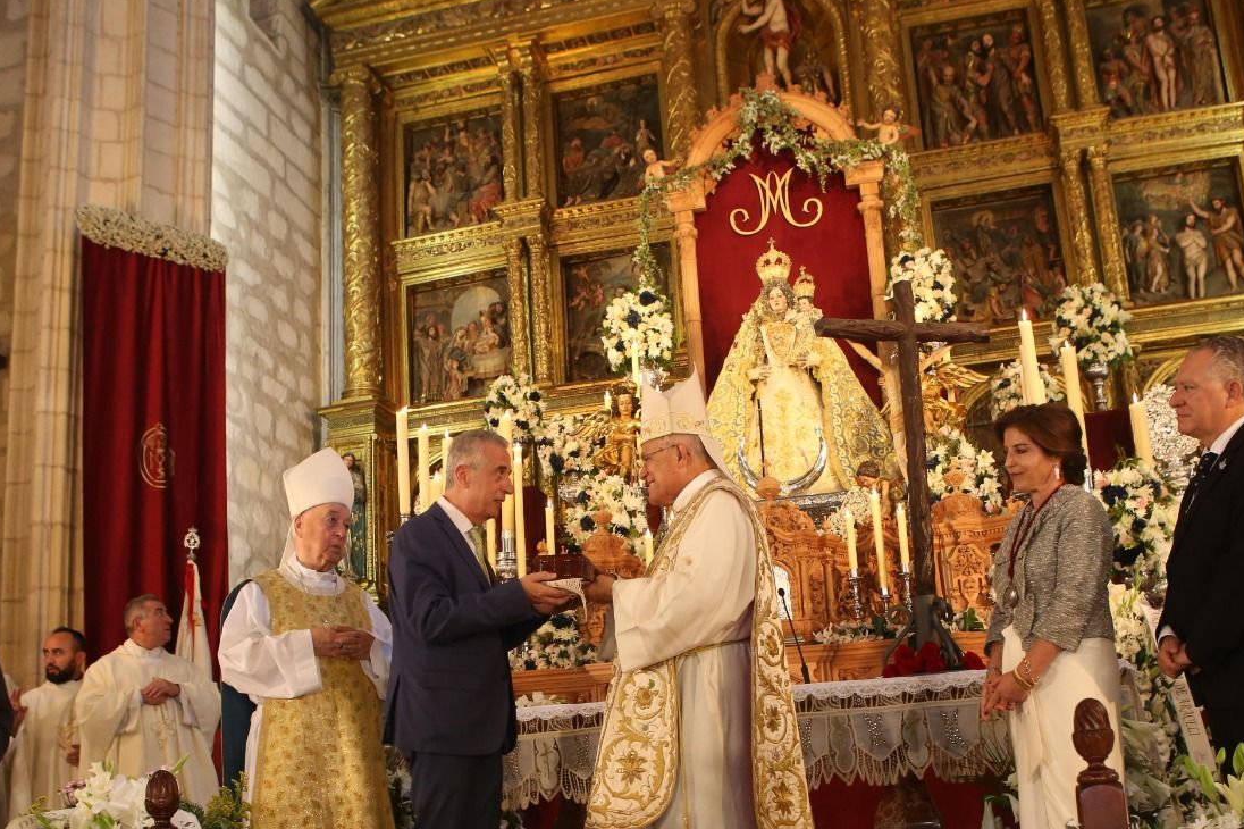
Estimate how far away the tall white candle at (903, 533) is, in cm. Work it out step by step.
Edges: (899, 503), (906, 574)
Actual span ≈ 33.8 cm
Span in the image = √((906 - 899)² + (574 - 503)²) = 71 px
Focal length ≈ 1240 px
Distance from the camera = focal length · actual span / span in the image = 1240 · 33.8 / 71 = 590.3 cm
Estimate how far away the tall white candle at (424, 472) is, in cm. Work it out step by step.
Edges: (422, 423), (425, 509)
Actual span ≈ 41.2 cm
Span in the image = √((425 - 422)² + (509 - 423)²) = 86 px
Distance from the camera = focal length · actual span / span in the image = 1240 · 41.2 / 86 = 594.0 cm
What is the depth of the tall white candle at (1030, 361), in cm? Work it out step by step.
Edges: (1021, 309), (1036, 404)
Actual span ≈ 39.3 cm
Span in the image = √((1036 - 1021)² + (404 - 309)²) = 96 px
Distance from the camera = focal length · actual span / span in the image = 1240 · 39.3 / 96 = 507.6 cm
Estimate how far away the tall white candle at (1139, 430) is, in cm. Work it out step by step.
Edges: (1136, 396), (1146, 465)
Actual span ≈ 30.0 cm
Span in the image = √((1146 - 1136)² + (465 - 396)²) = 70 px
Distance from the camera = focal length · actual span / span in the image = 1240 · 30.0 / 70 = 531.4 cm
